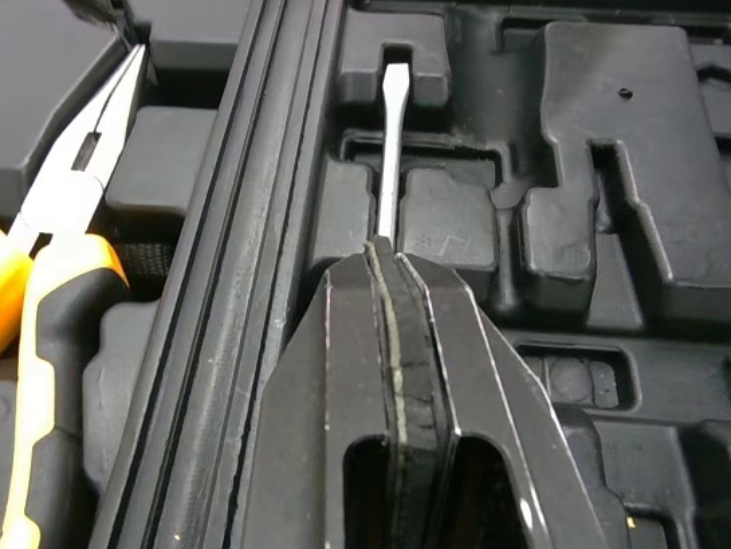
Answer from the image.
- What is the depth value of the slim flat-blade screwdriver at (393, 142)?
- 13.6 cm
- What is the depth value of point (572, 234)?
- 11.8 cm
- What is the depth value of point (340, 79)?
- 14.4 cm
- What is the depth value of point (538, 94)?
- 14.5 cm
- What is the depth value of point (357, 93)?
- 14.4 cm
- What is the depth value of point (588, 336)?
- 12.0 cm
